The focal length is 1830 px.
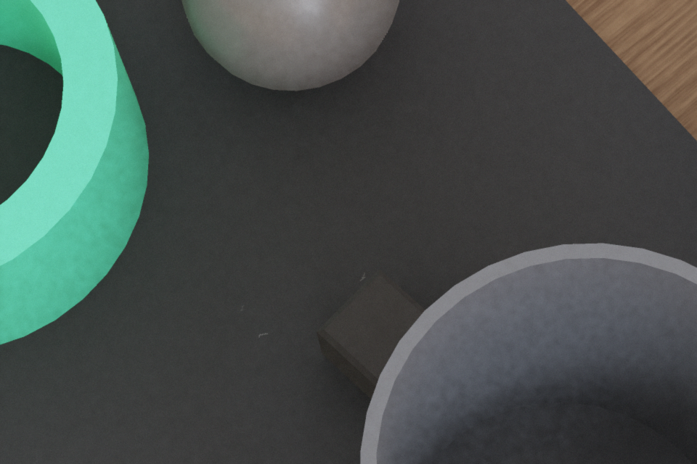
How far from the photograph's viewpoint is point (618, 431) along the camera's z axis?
44.9 cm

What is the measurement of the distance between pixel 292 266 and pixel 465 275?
4.5cm

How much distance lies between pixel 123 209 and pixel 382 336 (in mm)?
76

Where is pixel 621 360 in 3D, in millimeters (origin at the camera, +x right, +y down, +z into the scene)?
(62, 29, 411)

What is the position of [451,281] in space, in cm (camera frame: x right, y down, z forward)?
(2.7, 1.3, 46.9)

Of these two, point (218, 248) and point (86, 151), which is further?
point (218, 248)

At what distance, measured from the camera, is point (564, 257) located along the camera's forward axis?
35.1 centimetres

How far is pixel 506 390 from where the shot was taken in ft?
1.422

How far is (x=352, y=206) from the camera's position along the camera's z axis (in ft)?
1.568

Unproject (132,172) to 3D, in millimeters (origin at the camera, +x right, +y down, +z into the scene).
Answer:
(-55, -15, 465)

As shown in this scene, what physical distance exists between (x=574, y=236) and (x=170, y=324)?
0.107m

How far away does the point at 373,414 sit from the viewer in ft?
1.123

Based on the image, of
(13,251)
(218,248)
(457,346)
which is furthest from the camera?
(218,248)

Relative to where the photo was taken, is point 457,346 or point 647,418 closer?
point 457,346

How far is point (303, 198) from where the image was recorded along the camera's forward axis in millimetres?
480

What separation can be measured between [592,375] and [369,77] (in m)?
0.111

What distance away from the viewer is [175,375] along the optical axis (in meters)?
0.465

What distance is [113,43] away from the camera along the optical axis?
1.474 feet

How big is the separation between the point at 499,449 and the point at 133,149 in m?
0.119

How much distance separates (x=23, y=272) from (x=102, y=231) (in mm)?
28

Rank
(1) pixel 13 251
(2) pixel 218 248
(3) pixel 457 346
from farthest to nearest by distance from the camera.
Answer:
(2) pixel 218 248 → (1) pixel 13 251 → (3) pixel 457 346

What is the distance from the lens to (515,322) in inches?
15.07
